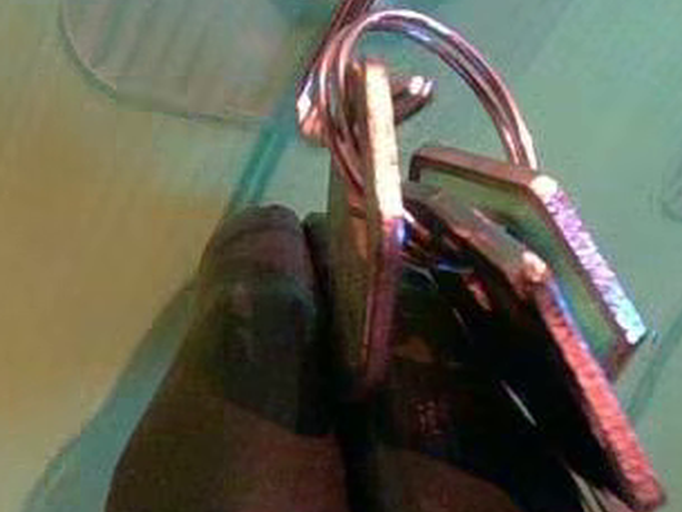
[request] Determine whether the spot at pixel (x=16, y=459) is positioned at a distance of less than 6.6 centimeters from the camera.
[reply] nope
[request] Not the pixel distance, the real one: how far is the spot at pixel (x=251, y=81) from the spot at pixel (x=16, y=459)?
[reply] 63 millimeters
